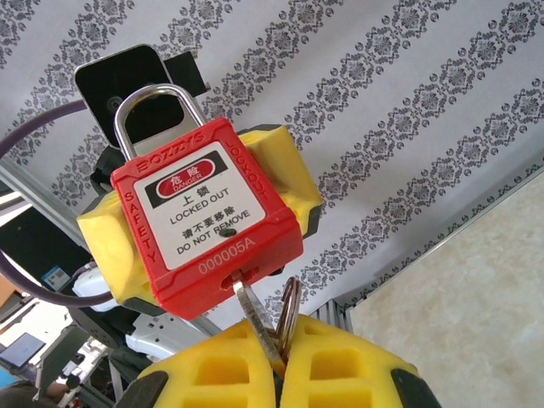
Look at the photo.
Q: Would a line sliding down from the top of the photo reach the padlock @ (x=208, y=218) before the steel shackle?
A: no
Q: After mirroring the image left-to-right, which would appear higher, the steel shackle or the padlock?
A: the steel shackle
